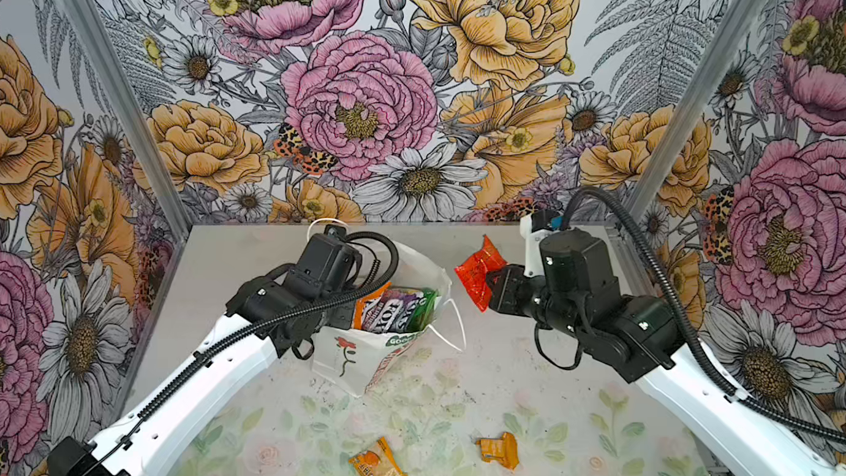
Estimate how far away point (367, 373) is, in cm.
84.2
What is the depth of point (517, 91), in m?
0.990
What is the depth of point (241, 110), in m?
1.001
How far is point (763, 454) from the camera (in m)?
0.412
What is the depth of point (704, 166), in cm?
98.6
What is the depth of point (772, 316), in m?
0.821
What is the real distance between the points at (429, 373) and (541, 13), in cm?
73.1
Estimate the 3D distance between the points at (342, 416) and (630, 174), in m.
0.907
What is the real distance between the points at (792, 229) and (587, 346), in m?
0.554
